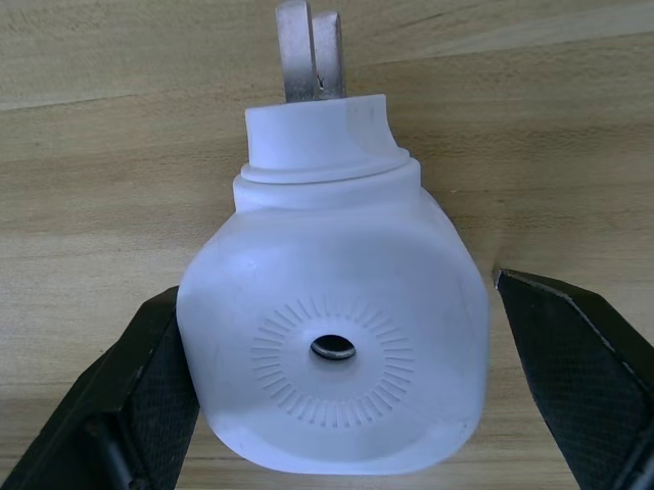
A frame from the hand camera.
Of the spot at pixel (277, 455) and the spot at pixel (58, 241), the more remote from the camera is the spot at pixel (58, 241).
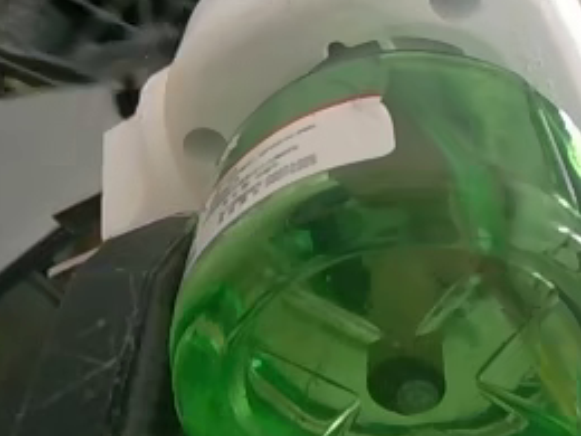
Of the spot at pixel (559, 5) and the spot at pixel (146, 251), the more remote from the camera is the spot at pixel (559, 5).
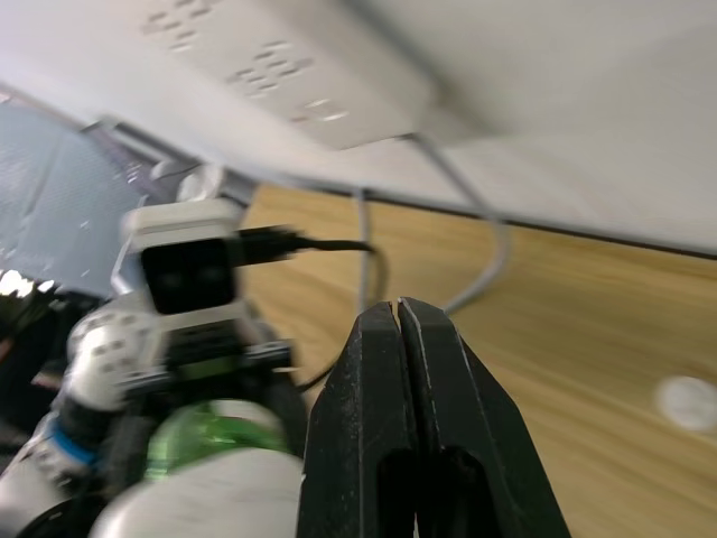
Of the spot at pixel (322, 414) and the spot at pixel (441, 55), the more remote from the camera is the spot at pixel (441, 55).
